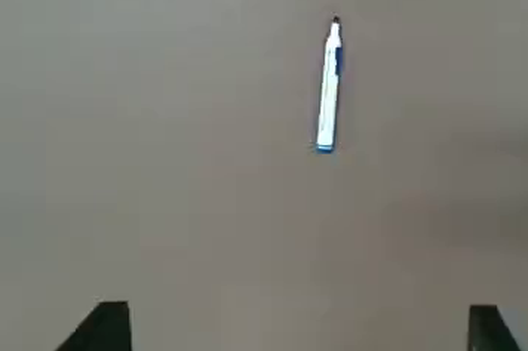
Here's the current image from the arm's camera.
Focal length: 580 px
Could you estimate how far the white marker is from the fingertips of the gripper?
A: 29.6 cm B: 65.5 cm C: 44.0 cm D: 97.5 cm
C
